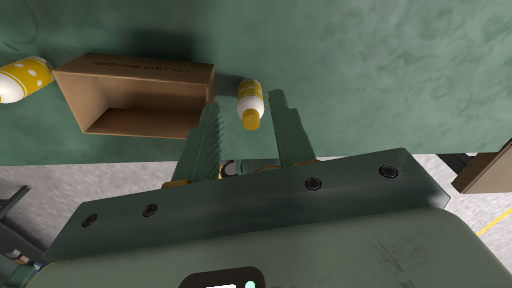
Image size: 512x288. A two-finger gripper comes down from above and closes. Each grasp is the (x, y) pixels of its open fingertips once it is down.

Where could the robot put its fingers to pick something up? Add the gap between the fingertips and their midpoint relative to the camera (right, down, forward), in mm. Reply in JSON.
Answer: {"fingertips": [[227, 107], [273, 111]], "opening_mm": 63, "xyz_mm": [-7, -47, 286]}

